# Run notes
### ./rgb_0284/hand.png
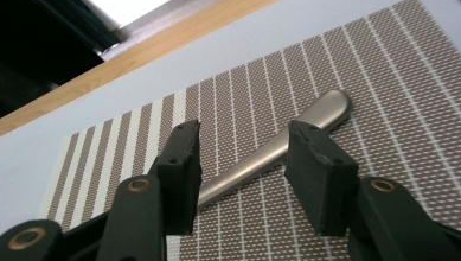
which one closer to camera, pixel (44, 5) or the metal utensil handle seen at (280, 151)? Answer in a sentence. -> The metal utensil handle seen at (280, 151) is closer to the camera.
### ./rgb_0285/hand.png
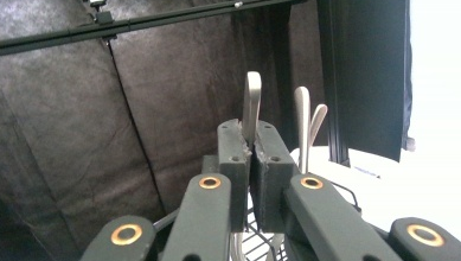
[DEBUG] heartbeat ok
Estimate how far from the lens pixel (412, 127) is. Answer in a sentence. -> It's about 168.5 centimetres away.
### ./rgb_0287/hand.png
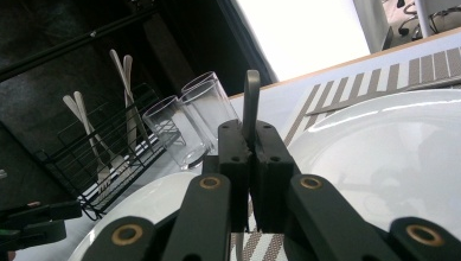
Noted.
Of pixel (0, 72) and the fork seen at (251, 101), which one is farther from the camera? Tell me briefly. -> Farther: pixel (0, 72)
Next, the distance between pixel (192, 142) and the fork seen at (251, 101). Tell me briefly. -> About 31.4 centimetres.
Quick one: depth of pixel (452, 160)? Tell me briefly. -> 19.6 centimetres.
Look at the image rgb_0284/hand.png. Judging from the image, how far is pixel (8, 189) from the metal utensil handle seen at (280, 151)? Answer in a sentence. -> That's roughly 28.8 centimetres.
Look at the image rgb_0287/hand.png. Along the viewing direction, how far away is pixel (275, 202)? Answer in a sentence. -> It's 8.3 centimetres away.
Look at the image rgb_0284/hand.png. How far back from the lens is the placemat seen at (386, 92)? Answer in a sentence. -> It's roughly 12.8 centimetres from the lens.
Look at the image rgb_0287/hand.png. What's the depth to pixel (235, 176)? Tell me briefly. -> About 8.3 centimetres.
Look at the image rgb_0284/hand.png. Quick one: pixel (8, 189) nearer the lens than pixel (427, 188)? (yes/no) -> No.
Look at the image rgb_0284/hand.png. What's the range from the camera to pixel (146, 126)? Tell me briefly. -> Roughly 19.9 centimetres.
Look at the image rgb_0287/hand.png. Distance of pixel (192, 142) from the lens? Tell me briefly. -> Depth: 39.8 centimetres.
